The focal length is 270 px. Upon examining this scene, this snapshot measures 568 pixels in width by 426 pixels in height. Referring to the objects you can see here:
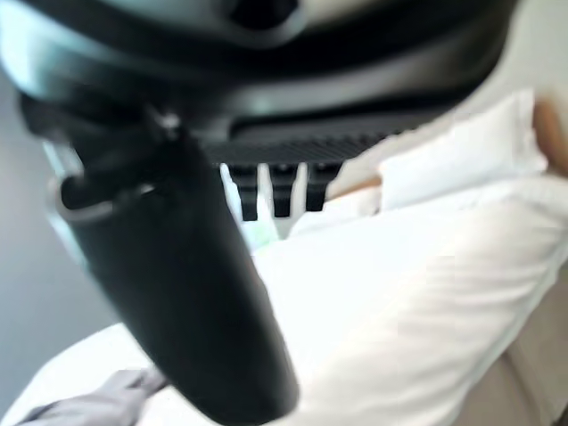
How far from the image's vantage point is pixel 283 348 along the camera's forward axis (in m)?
0.084

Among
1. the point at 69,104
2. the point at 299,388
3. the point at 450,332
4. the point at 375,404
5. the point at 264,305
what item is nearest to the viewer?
the point at 69,104

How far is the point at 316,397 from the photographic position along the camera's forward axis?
12.45 inches

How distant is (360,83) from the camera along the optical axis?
0.174 ft

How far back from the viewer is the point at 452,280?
1.507 feet

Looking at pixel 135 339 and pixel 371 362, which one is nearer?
pixel 135 339

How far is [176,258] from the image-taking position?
0.196ft

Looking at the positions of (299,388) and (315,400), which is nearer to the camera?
(299,388)

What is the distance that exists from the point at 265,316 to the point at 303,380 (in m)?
0.328

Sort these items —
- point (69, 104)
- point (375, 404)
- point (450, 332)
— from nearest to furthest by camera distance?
point (69, 104) → point (375, 404) → point (450, 332)

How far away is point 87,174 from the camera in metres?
0.054

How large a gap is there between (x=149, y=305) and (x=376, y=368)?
362mm

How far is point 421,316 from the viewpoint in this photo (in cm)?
40.0

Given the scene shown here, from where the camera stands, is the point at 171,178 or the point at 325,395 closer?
the point at 171,178

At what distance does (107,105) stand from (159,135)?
1.0 cm

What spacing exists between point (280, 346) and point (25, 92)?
0.282 feet

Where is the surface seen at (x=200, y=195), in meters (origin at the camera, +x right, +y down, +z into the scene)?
(-0.019, -0.004, 0.060)

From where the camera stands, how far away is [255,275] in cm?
7.4

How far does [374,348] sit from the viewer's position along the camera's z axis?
1.184 ft

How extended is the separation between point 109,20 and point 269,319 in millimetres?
75

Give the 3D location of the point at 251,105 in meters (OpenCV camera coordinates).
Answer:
(-0.007, -0.022, 0.055)

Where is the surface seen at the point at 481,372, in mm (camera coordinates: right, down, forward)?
(269, 217, 357)
